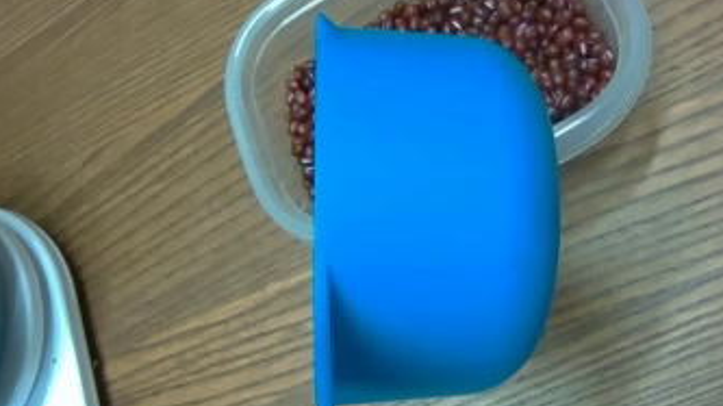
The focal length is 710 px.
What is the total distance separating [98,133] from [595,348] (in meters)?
0.297

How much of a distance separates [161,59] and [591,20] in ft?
0.792

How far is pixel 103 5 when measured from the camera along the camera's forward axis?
435 millimetres

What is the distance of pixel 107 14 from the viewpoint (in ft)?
1.418

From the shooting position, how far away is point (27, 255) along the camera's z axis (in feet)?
1.224

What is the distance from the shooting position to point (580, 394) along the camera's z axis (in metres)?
0.294

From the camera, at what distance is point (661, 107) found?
1.018ft

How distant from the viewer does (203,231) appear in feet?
1.230

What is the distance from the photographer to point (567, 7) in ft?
0.955

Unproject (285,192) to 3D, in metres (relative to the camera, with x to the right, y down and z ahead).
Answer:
(-0.031, -0.004, 0.288)

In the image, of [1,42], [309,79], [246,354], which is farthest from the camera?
[1,42]

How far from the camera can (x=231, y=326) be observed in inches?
14.02

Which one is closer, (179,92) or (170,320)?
(170,320)

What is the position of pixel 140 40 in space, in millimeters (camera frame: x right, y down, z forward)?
(-130, -95, 419)

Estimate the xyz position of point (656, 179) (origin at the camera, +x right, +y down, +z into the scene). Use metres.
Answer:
(0.126, -0.010, 0.304)

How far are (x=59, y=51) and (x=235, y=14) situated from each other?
0.123m

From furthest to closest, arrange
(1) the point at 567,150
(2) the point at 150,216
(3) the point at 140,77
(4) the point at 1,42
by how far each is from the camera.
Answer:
1. (4) the point at 1,42
2. (3) the point at 140,77
3. (2) the point at 150,216
4. (1) the point at 567,150

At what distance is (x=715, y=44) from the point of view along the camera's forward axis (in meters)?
0.309

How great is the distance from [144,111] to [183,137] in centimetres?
3.3

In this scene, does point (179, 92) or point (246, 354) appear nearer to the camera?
point (246, 354)

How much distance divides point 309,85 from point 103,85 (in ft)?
0.528

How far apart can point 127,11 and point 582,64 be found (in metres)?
0.277

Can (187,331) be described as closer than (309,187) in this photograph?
No
